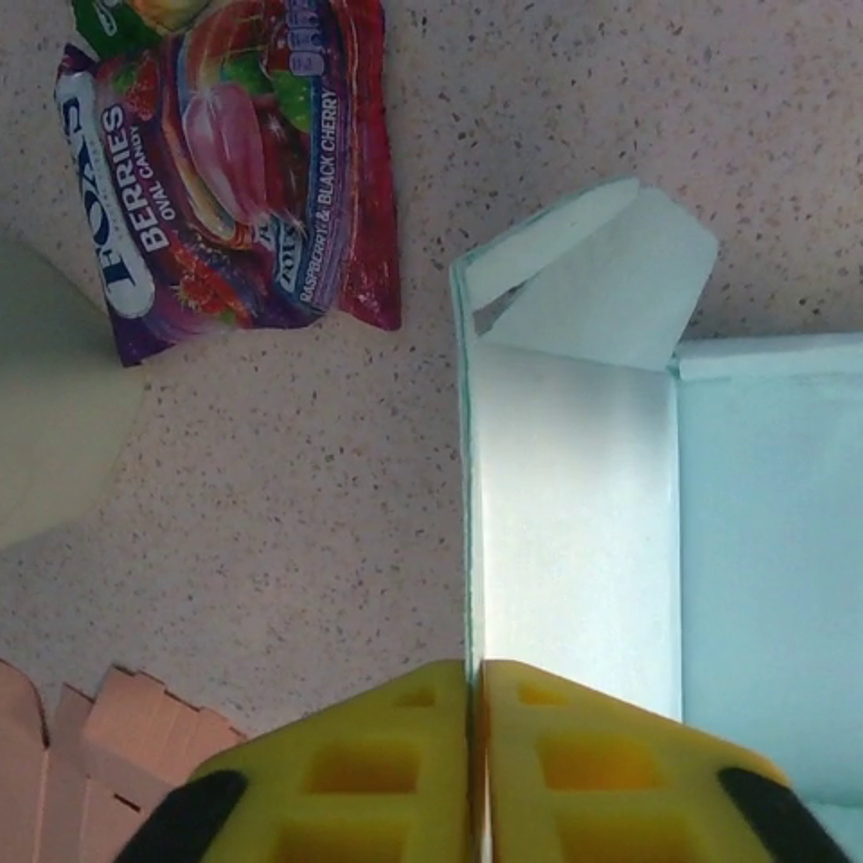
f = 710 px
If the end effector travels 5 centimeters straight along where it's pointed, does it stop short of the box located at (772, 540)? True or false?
True.
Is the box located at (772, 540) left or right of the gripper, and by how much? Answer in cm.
right by 9.8
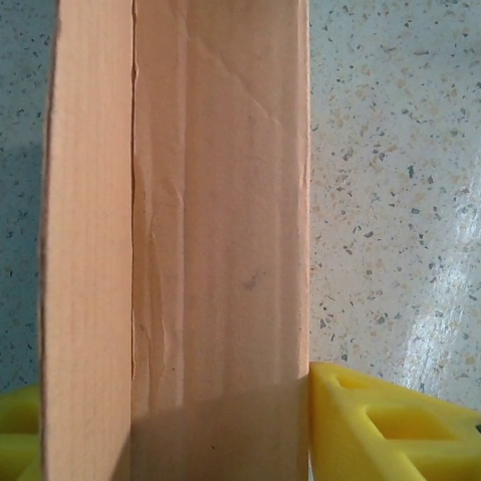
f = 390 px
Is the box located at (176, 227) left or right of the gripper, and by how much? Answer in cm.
left by 0.9
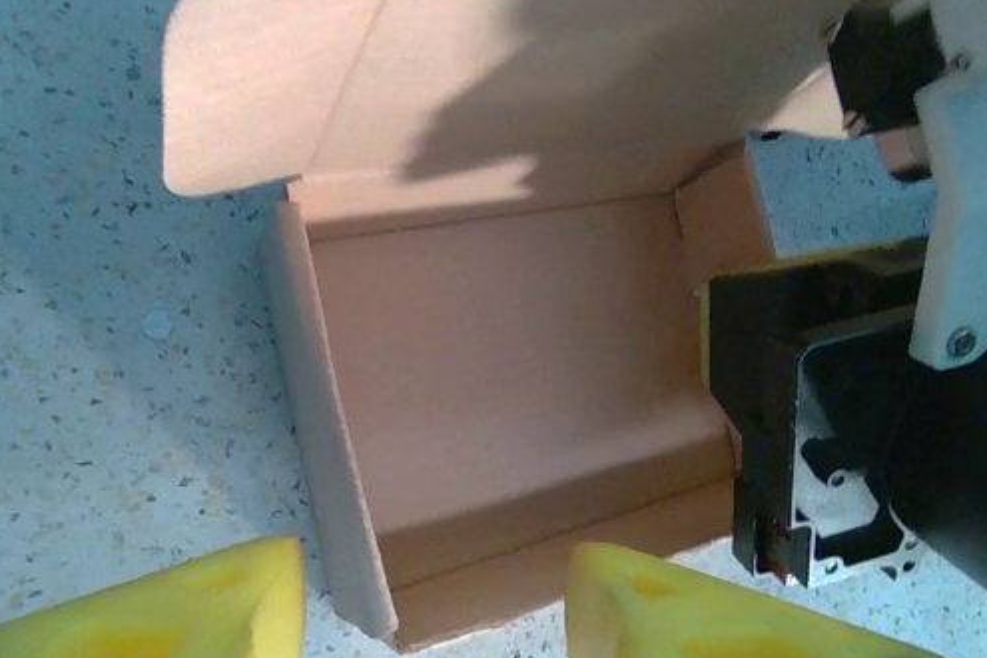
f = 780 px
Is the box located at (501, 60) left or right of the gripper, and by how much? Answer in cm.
right by 1.2
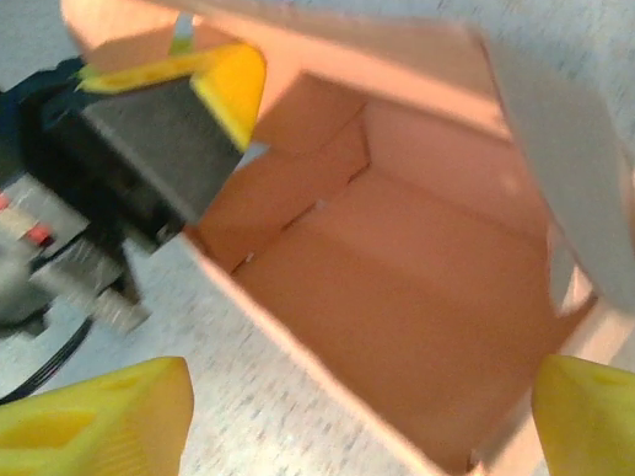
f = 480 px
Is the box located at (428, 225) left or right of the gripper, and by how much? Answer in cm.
right by 3.4
